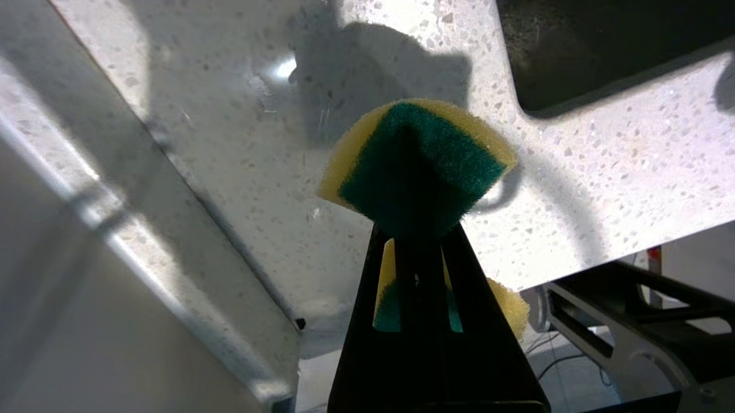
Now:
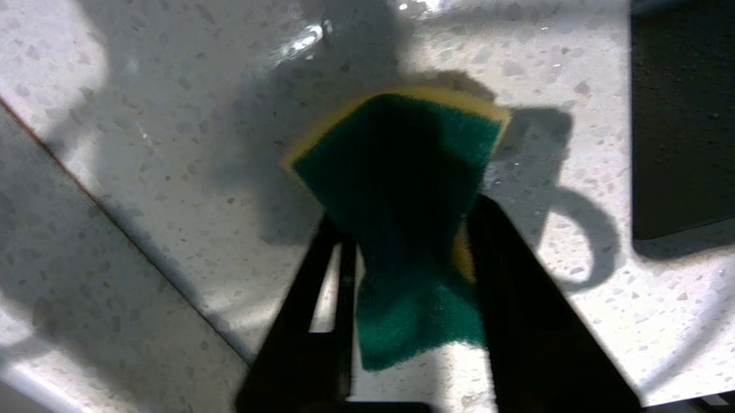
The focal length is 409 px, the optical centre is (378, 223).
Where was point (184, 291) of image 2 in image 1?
[169, 160]
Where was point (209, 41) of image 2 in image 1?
out of view
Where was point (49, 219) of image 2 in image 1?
[65, 69]
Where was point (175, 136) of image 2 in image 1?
[160, 14]
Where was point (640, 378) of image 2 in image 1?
[553, 241]
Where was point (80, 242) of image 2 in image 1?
[88, 93]
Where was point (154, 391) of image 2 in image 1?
[145, 215]
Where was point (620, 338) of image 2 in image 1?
[527, 197]
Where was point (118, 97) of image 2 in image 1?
out of view
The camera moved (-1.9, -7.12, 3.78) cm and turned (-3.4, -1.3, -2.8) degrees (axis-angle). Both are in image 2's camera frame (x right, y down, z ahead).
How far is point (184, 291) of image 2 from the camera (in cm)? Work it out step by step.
Same point in image 1: (169, 160)
Lens distortion: small
Without the rotation = (169, 160) rotated by (3.4, 1.3, 2.8) degrees = (182, 126)
Parallax in y = 126 - 291 = -165 px
Pixels from centre = 126 - 223 = -97 px
Depth = (focal length * move down - pixels from centre * move ahead) / parallax = (409 * (-7.12) - (-97) * 3.78) / (-165) = (-2912.08 - (-366.66)) / (-165) = -2545.42 / (-165) = 15.4 cm
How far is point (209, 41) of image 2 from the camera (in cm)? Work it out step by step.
Same point in image 1: out of view, so can't triangulate
Estimated depth ~ 10.5 cm
